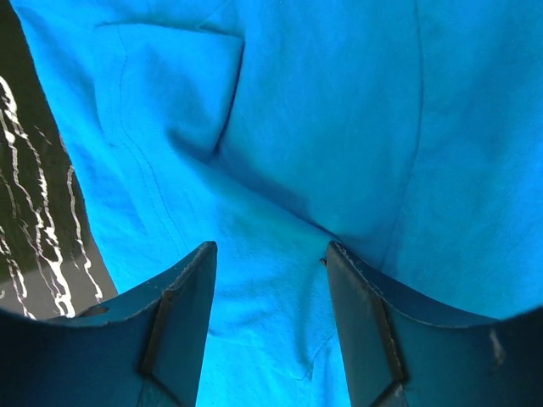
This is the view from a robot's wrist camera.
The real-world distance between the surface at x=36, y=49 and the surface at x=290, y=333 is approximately 19.1 centimetres.
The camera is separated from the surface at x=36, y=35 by 16.2 centimetres.
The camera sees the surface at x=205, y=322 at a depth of 12.8 centimetres.
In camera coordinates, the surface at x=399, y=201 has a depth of 12.9 centimetres.
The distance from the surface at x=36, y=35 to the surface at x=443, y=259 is 21.4 centimetres.
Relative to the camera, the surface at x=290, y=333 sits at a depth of 16.7 centimetres.
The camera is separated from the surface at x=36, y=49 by 16.4 centimetres.
